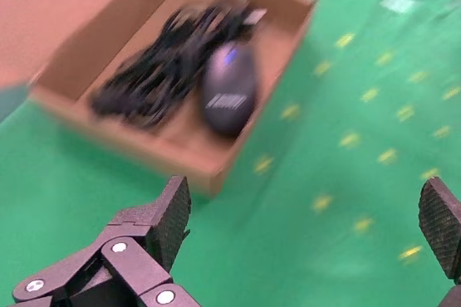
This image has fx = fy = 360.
Edge to edge, the mouse located at (228, 89) spans 5.1 centimetres.
Based on the photo, the length of the mouse located at (228, 89) is estimated at 8.9 centimetres.
The mouse located at (228, 89) sits 32.9 centimetres from the camera.
